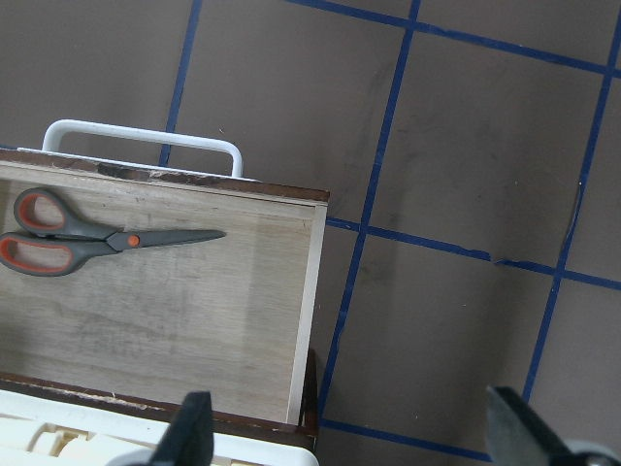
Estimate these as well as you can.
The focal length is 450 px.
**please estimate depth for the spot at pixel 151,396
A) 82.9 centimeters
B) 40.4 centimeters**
B)

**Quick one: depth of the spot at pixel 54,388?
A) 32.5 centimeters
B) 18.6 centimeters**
A)

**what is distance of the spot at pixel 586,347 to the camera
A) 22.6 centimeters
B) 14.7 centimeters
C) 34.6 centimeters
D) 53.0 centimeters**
D)

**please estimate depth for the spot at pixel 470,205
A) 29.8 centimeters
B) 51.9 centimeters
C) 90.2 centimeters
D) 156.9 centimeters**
B)

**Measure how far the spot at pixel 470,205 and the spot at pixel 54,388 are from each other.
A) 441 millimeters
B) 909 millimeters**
A)

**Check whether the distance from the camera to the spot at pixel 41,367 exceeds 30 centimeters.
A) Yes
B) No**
A)

